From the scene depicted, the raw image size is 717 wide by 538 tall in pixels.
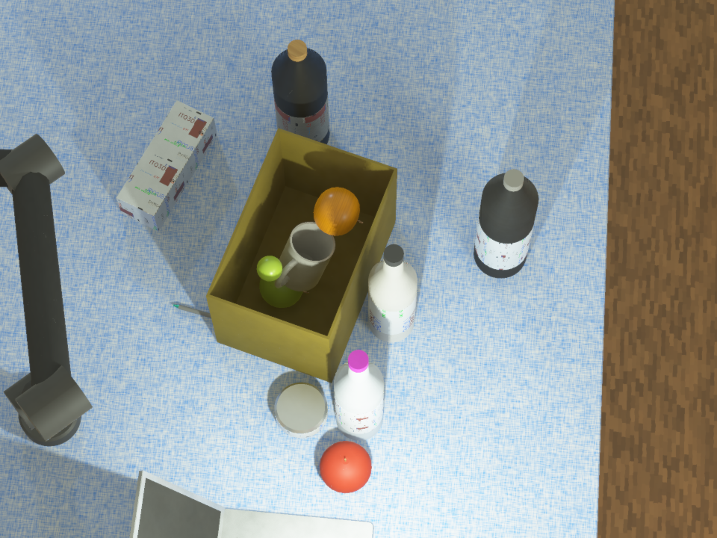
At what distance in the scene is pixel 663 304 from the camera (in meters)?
3.990

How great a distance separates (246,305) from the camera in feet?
9.830

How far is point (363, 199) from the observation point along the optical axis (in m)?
3.001

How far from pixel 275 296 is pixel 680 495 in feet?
4.220

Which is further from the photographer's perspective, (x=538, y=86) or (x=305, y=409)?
(x=538, y=86)

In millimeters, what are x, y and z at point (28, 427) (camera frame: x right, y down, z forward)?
(-522, 251, 2891)

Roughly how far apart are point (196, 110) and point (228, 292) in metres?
0.338

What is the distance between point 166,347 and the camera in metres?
2.974

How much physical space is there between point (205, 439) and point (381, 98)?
0.668 m

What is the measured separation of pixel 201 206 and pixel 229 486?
48.5cm

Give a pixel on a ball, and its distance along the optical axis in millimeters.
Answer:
[269,268], 2817 millimeters

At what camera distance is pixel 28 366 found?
9.724ft

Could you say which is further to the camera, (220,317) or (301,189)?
(301,189)

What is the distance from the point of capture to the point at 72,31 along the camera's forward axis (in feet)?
10.440

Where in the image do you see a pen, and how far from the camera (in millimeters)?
[193, 310], 2989 millimeters

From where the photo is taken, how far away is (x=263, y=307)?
9.825ft

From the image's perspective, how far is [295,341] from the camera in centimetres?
281.4

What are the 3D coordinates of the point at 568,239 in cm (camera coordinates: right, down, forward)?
(35.0, -4.9, 303.8)

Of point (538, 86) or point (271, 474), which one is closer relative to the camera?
point (271, 474)
